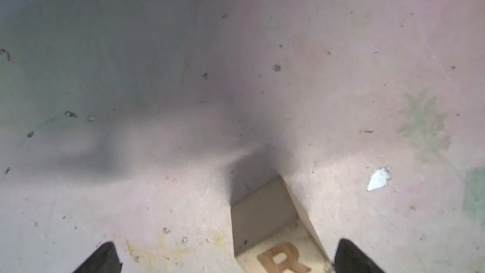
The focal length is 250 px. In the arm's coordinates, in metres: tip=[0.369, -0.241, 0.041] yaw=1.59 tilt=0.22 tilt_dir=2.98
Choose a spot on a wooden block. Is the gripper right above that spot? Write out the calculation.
Wooden block: pixel (279, 252)
Where the gripper would land: (224, 203)
Offset right in the picture ≈ 0.019 m
Offset up in the picture ≈ 0.000 m
Picture right, in the arm's axes = (cos(yaw), sin(yaw)) = (cos(1.59), sin(1.59)) = (-0.019, 1.000)
Picture up, in the arm's axes = (-sin(yaw), cos(yaw)) = (-1.000, -0.019)
Move = offset right × picture right + offset up × picture up = 0.019 × (-0.019, 1.000) + 0.000 × (-1.000, -0.019) = (0.000, 0.019) m
Target = tip + move = (0.369, -0.241) + (0.000, 0.019) = (0.369, -0.222) m
Distance to move = √(0.000² + 0.019²) = 0.019 m
Lined up (within 0.02 m)? 0.019 < 0.02, so yes
